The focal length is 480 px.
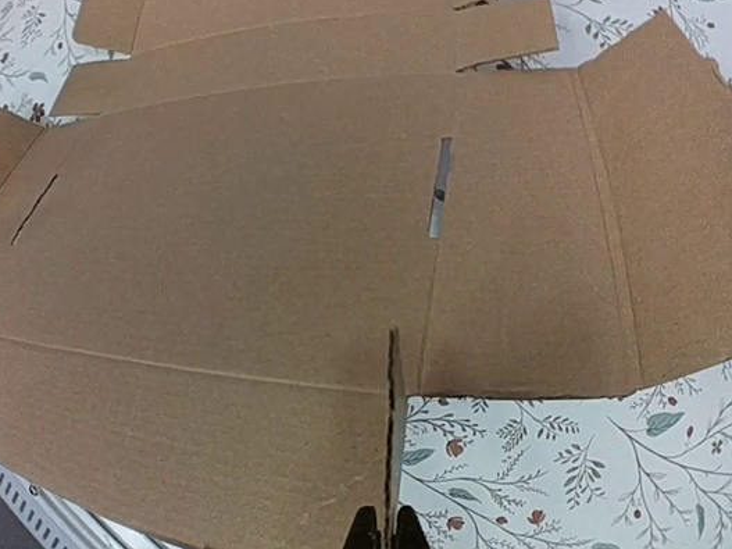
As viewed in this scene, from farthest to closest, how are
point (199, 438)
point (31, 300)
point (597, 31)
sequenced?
point (597, 31)
point (31, 300)
point (199, 438)

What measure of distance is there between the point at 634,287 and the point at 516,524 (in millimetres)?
232

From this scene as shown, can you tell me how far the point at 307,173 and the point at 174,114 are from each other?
0.401ft

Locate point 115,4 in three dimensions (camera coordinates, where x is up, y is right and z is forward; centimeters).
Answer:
(22.5, -21.0, 31.5)

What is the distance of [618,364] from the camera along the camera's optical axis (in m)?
0.118

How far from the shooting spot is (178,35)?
30.3cm

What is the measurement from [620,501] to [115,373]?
12.75 inches

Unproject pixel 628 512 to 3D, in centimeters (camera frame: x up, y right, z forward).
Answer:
(-17.2, 18.9, 27.6)

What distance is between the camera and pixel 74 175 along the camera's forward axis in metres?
0.252

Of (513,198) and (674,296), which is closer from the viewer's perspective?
(674,296)

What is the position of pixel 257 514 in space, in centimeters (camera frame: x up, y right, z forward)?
(-6.8, -3.1, 12.0)

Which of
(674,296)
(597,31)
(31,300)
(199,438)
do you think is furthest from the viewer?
(597,31)

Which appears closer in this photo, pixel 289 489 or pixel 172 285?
pixel 289 489

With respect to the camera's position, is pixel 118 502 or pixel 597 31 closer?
pixel 118 502

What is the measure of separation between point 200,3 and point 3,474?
438 mm

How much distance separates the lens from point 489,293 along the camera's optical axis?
0.144 meters

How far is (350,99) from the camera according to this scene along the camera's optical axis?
0.757 ft

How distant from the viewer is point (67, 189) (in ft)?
0.800

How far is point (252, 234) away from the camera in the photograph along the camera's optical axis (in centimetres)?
18.6

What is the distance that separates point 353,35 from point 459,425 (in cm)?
25.3

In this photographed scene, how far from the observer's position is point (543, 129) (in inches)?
7.22

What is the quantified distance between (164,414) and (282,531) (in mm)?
57

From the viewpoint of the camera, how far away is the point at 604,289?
5.23 inches
